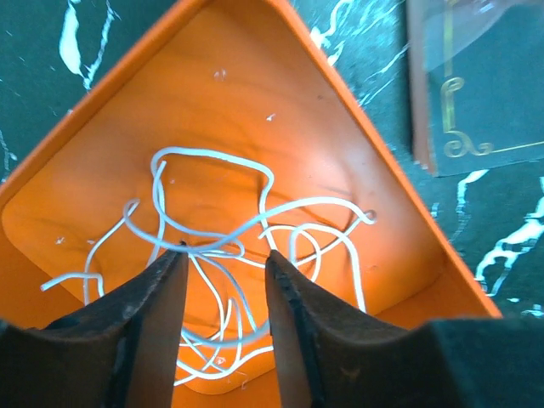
Distance from the claw tips to the orange tray at pixel 224,84 is estimated at 7 cm.
The side of the gripper that the book at pixel 502,53 is on is the right.
The range from the camera to the book at pixel 502,53 is 14 cm.
